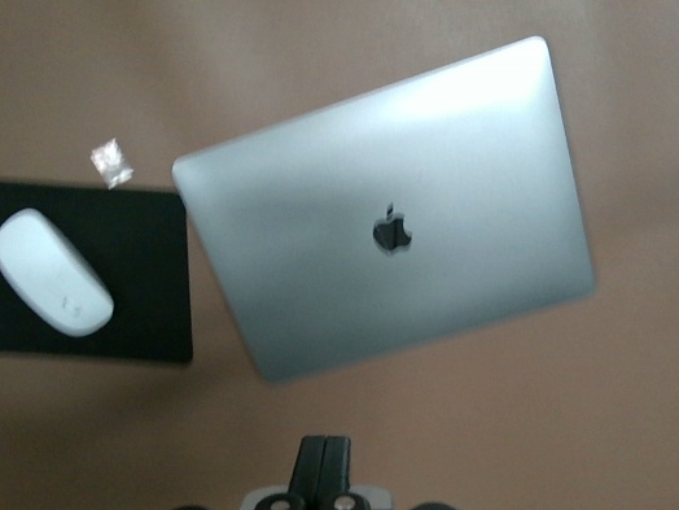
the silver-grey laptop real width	8.2 inches
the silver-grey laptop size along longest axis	11.8 inches
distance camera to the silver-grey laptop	16.1 inches
